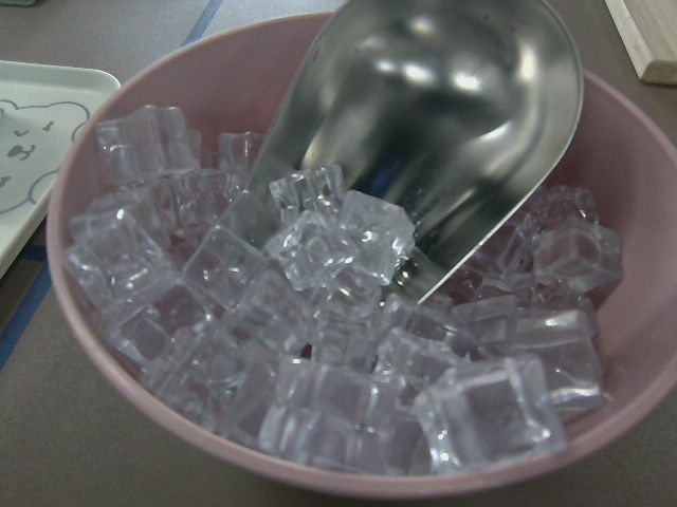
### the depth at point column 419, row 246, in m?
About 0.190 metres.

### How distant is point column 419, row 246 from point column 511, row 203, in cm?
About 3.7 centimetres.

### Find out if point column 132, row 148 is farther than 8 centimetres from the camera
Yes.

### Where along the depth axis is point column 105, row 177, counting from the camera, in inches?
About 6.8 inches.

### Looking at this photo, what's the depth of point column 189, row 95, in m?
About 0.206 metres.

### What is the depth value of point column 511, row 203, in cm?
About 18.2 centimetres.

